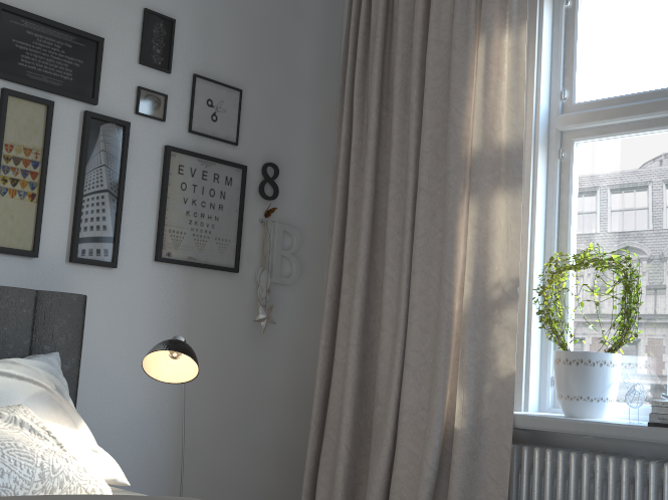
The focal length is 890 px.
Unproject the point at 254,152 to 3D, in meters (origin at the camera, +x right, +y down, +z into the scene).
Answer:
(-0.31, -0.38, 3.51)

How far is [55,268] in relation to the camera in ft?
9.54

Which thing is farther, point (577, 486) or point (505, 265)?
point (505, 265)

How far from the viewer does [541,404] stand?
3.03 metres

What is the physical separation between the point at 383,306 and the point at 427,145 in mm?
593

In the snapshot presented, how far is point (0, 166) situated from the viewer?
2777 millimetres

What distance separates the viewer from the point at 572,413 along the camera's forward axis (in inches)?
109

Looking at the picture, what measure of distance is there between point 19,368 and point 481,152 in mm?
1569

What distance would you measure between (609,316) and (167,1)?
1915mm

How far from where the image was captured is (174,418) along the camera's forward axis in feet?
10.5

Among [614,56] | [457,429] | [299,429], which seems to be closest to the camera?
[457,429]

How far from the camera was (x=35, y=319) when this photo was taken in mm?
2680

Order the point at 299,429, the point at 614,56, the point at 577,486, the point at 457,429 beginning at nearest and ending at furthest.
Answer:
1. the point at 577,486
2. the point at 457,429
3. the point at 614,56
4. the point at 299,429

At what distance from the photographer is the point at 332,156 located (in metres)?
3.82

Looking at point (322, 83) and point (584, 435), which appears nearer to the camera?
point (584, 435)

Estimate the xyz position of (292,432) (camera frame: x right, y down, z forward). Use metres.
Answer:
(-0.16, 0.73, 3.59)

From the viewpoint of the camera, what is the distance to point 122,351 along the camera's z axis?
3061mm

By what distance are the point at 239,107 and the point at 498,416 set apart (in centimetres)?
153

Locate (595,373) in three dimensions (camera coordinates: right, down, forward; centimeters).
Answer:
(82, 39, 274)

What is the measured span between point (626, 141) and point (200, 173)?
1.53 metres

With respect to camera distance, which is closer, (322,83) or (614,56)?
(614,56)

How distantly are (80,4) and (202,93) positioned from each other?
20.9 inches

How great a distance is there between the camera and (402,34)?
3.31m
